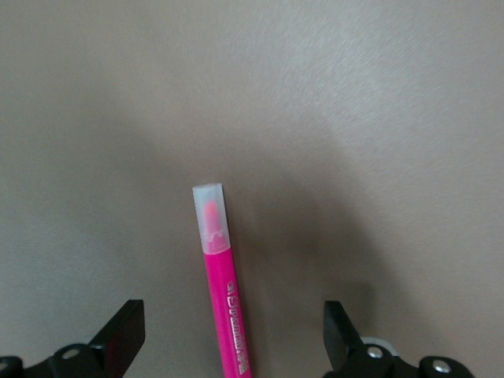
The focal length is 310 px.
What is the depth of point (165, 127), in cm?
16.4
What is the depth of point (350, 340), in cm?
11.4
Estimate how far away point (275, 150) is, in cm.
15.6
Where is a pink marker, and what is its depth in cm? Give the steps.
Pixel: (209, 196)
Opposite edges: (209, 284), (236, 279)
Apparent size = √((236 − 209)² + (284 − 279)²) = 27 px
Actual size ≈ 1.5 cm
Depth = focal length × actual size ÷ apparent size = 310 × 1.5 ÷ 27 = 17.2 cm
